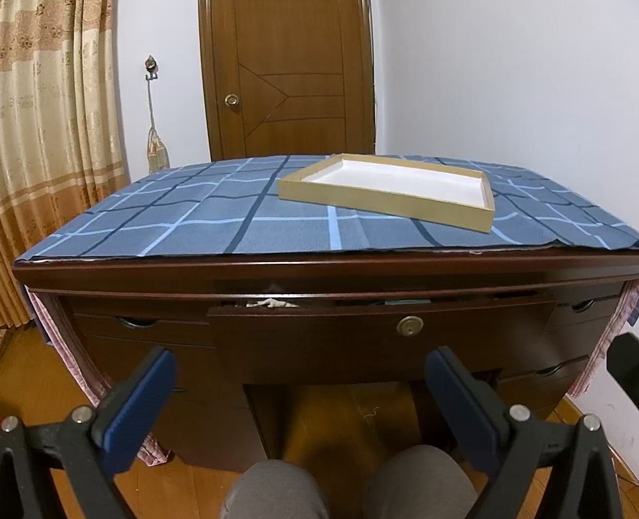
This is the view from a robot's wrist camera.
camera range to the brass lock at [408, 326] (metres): 0.33
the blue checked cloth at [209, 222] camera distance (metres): 0.37
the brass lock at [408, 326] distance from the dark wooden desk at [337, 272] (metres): 0.11
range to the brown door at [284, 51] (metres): 1.24
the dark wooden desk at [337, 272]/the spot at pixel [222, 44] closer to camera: dark wooden desk at [337, 272]
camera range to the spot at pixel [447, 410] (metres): 0.09
